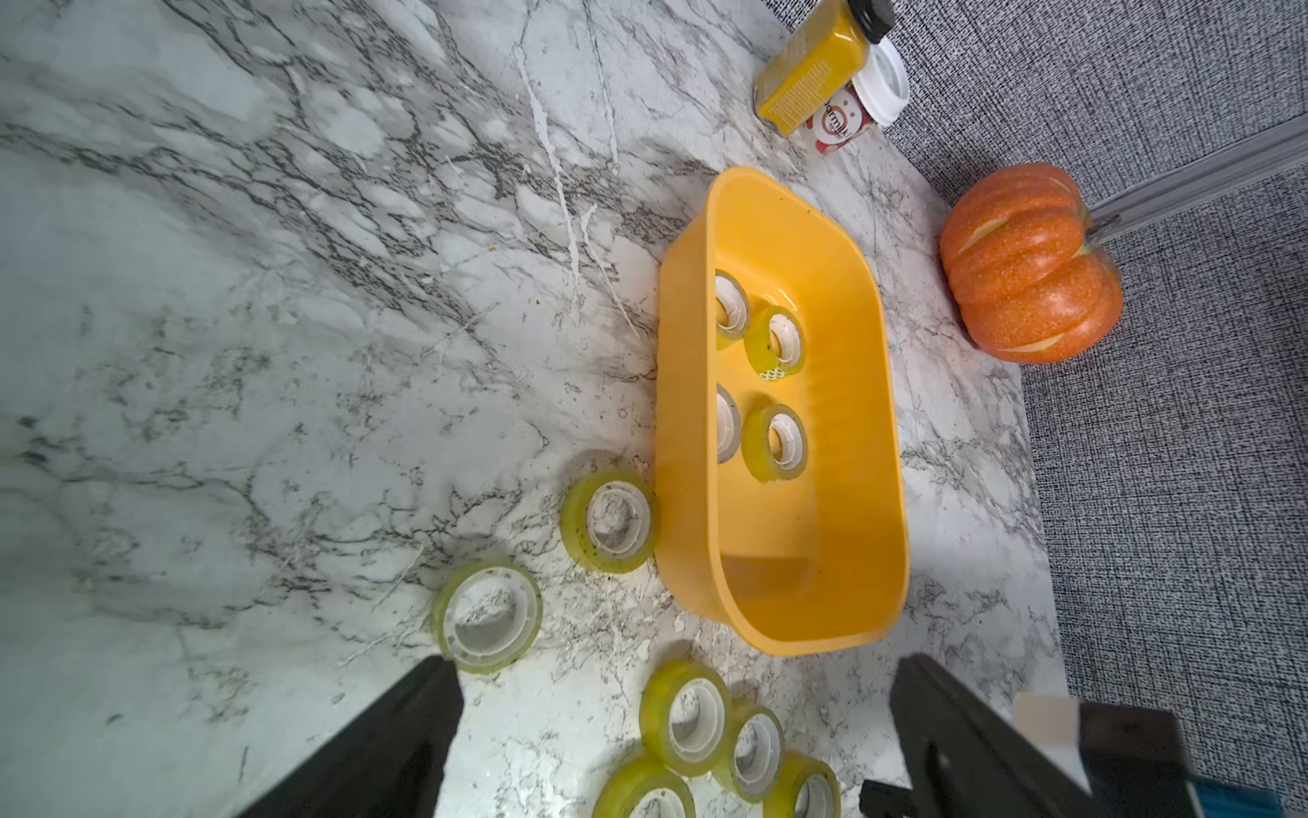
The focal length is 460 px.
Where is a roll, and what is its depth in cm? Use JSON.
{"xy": [610, 506], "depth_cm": 23.3}
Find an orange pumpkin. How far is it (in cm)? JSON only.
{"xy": [1037, 288], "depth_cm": 46.5}
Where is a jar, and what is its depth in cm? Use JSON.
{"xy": [869, 103], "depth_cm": 37.0}
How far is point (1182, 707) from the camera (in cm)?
51.1
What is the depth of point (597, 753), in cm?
20.8
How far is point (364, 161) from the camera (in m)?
0.197
